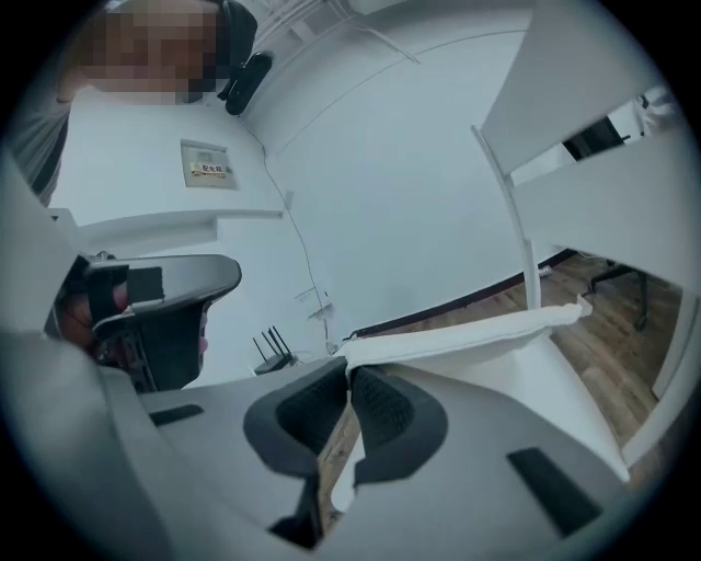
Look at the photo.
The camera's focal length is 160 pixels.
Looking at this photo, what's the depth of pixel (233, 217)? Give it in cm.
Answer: 101.0
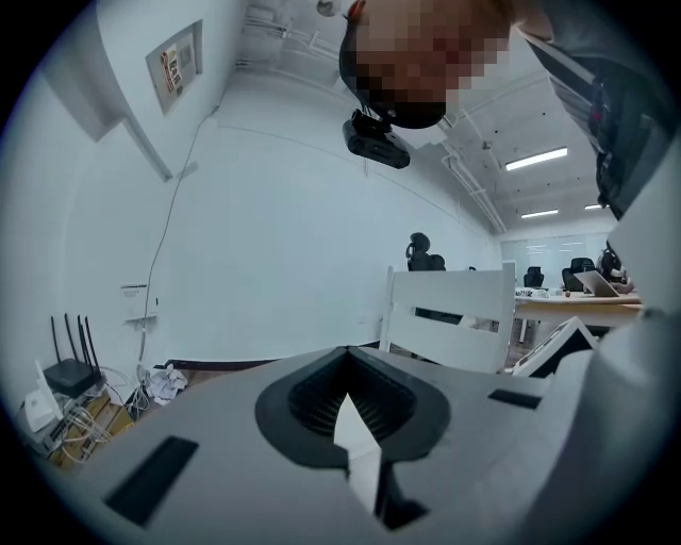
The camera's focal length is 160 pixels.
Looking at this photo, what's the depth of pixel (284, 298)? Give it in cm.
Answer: 122.4
